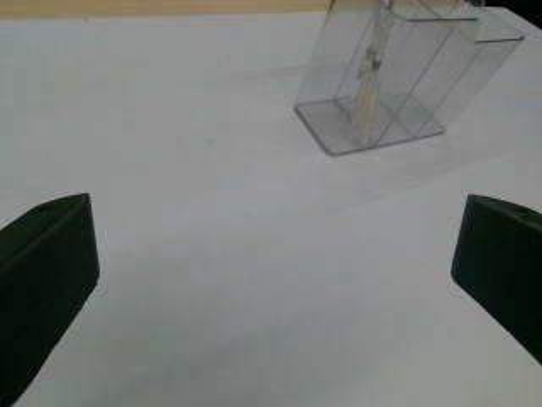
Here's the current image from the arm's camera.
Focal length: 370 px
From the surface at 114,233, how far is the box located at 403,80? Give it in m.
0.194m
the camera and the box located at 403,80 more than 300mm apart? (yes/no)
No
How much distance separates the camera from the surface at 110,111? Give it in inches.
9.6in
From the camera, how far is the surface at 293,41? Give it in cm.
36.1cm
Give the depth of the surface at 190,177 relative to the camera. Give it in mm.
225mm
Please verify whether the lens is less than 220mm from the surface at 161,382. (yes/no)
Yes
